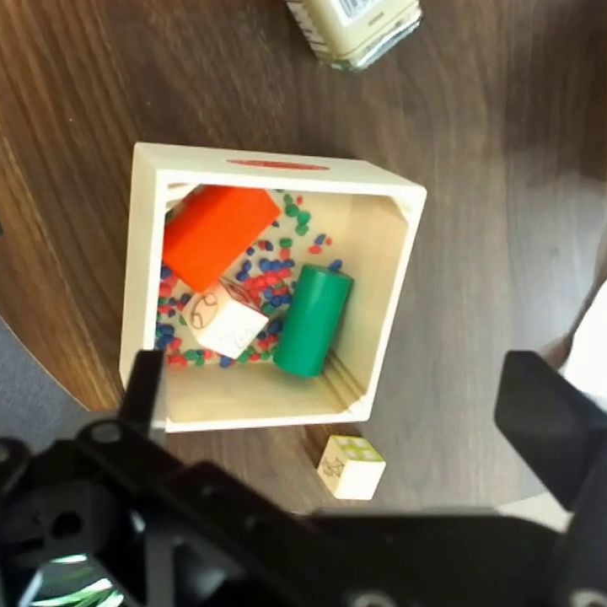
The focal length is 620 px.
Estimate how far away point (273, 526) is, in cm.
8.4
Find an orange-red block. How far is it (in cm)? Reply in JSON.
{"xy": [220, 233], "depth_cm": 30.5}
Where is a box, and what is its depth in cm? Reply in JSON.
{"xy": [384, 296], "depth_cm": 32.8}
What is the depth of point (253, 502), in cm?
8.9
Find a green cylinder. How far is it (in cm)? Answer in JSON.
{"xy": [314, 321], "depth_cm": 35.1}
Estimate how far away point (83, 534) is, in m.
0.12
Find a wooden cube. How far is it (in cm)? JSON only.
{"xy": [229, 321], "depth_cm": 33.0}
